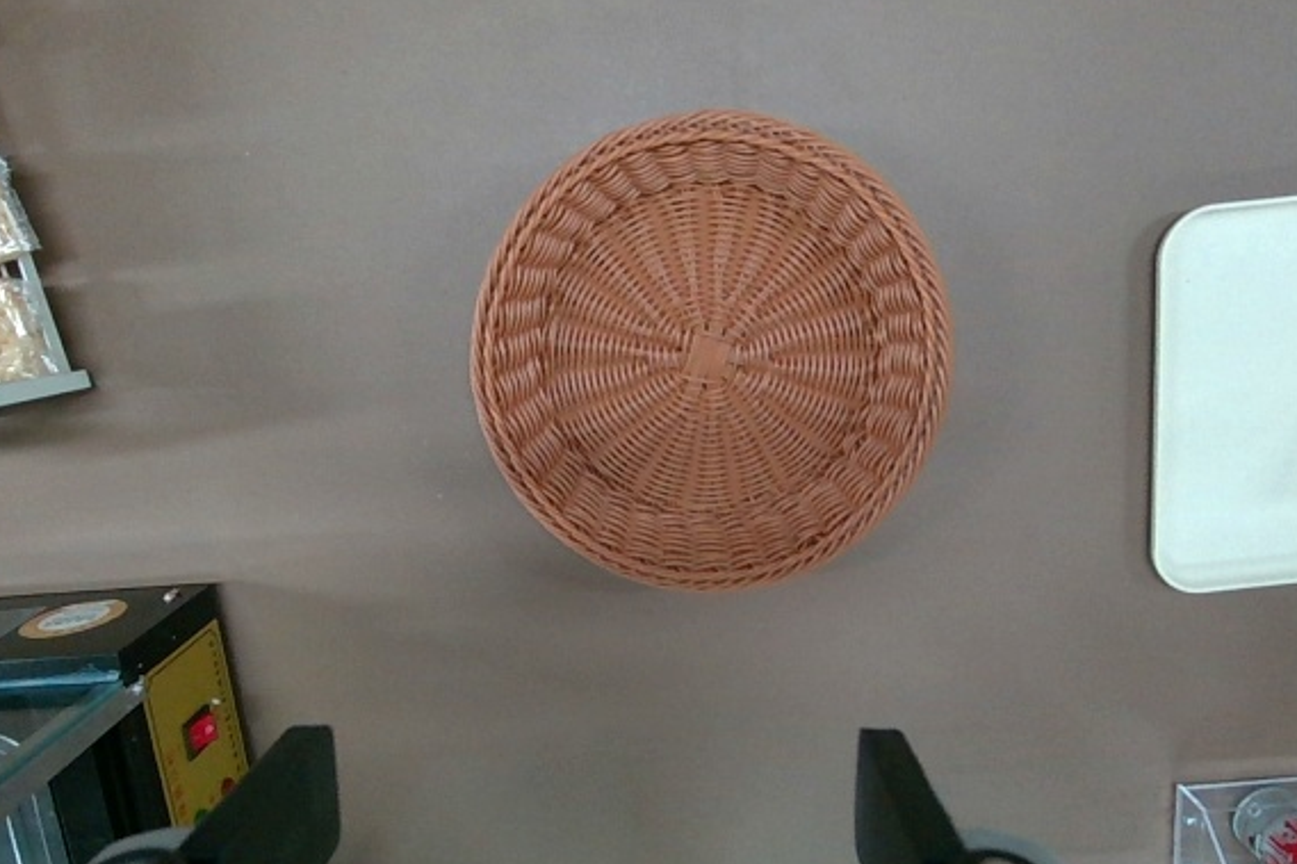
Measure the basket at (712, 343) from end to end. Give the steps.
Real span ≈ 29.0 cm
Edge pixels: (711, 112), (711, 589)
Span in pixels = 589 - 112 = 477 px
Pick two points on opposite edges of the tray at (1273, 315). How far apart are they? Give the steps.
Real span ≈ 26.4 cm
Edge pixels: (1271, 201), (1271, 584)
Span in pixels = 584 - 201 = 383 px
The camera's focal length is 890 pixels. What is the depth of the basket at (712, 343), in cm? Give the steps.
Depth = focal length × real span / span in pixels = 890 × 29.0 / 477 = 54.1 cm
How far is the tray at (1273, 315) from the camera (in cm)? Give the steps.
Depth = focal length × real span / span in pixels = 890 × 26.4 / 383 = 61.3 cm
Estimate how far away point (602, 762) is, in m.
0.665
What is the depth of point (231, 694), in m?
0.635
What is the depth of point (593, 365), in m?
0.584
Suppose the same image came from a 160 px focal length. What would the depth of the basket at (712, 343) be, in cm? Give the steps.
Depth = focal length × real span / span in pixels = 160 × 29.0 / 477 = 9.7 cm
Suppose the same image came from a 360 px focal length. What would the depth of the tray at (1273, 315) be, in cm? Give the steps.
Depth = focal length × real span / span in pixels = 360 × 26.4 / 383 = 24.8 cm
